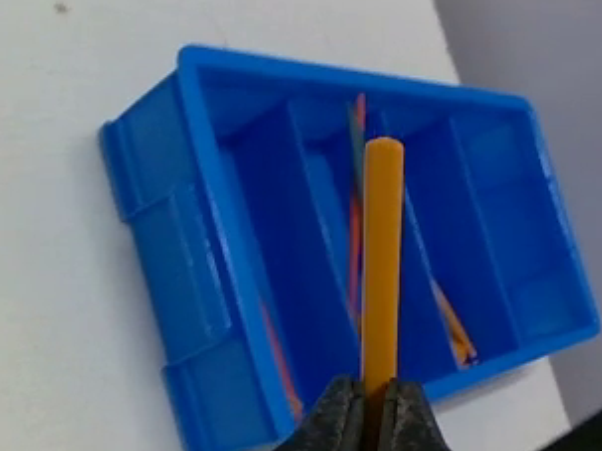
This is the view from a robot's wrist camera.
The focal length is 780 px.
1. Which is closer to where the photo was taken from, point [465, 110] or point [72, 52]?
Point [72, 52] is in front.
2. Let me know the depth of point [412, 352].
The depth is 20.0 inches.
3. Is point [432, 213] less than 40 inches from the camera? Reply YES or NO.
YES.
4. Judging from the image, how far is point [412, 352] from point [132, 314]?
They're about 7.4 inches apart.
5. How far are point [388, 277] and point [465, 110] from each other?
Just about 18.0 inches.
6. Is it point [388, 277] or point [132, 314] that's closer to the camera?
Point [388, 277] is the nearer one.
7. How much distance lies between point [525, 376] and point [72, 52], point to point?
Close to 17.0 inches.
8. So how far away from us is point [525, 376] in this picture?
Depth: 25.4 inches.
